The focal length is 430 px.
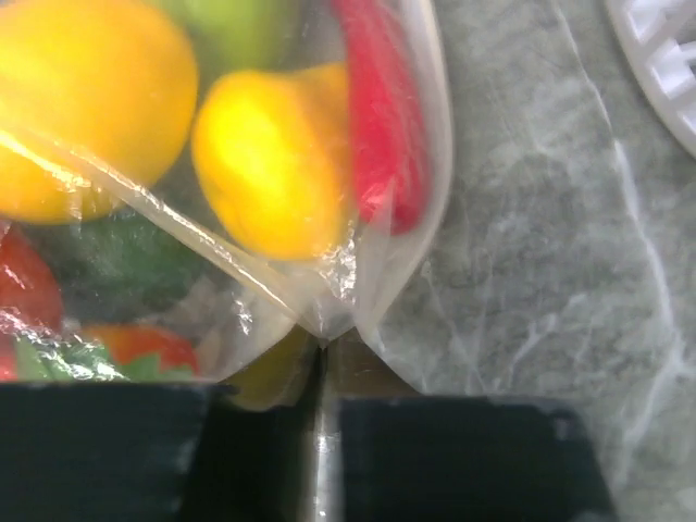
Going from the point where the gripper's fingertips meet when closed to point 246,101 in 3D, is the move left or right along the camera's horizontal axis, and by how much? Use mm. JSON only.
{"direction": "left", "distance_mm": 29}

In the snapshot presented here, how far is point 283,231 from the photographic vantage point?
14.9 cm

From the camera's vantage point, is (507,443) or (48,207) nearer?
(507,443)

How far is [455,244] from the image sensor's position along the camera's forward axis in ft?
0.634

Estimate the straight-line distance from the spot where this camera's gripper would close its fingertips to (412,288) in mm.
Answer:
61

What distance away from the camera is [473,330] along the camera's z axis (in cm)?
19.3

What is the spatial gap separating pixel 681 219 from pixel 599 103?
5.8cm

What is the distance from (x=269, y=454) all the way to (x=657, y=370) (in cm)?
18.9

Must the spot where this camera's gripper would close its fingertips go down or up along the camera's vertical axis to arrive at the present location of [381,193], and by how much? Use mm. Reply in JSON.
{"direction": "up", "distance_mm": 42}

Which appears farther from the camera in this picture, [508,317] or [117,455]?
[508,317]

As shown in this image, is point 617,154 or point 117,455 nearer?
point 117,455

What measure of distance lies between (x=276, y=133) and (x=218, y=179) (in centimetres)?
2.7

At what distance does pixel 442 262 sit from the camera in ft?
0.640

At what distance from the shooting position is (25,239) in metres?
0.153

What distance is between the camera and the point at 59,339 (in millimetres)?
154

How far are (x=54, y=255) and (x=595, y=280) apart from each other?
21.6 cm

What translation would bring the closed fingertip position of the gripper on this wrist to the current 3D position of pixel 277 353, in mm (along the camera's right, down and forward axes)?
(-10, 3, -52)

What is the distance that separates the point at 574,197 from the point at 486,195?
0.120 ft

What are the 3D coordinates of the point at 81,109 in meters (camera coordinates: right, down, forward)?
(-0.088, -0.051, 0.139)

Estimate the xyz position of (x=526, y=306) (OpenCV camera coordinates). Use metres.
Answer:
(0.080, 0.019, 0.187)

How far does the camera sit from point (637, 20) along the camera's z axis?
0.152 meters

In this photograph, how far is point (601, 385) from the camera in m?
0.181

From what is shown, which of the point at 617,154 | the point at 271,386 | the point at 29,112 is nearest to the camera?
the point at 271,386

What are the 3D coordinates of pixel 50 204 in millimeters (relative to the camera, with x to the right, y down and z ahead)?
(-103, -20, 147)

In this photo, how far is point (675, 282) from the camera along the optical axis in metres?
0.174

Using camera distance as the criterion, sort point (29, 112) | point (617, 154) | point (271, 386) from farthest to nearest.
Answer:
point (617, 154) → point (29, 112) → point (271, 386)

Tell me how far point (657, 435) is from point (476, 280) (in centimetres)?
9.8
